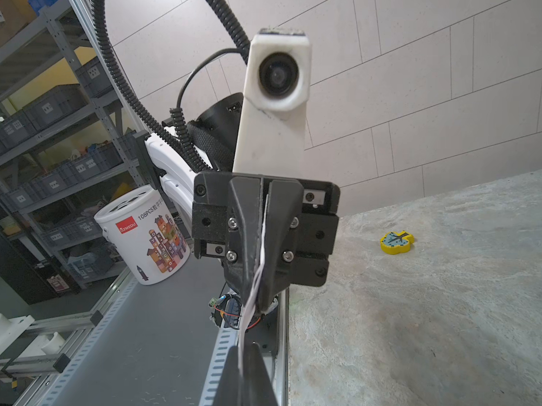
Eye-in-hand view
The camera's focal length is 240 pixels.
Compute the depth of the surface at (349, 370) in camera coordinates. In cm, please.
33.7cm.
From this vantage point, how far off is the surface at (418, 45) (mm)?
553mm.
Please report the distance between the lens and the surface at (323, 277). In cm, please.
18.4cm.
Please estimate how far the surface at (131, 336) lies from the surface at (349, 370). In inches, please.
18.3in.
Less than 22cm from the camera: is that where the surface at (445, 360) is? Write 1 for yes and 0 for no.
0
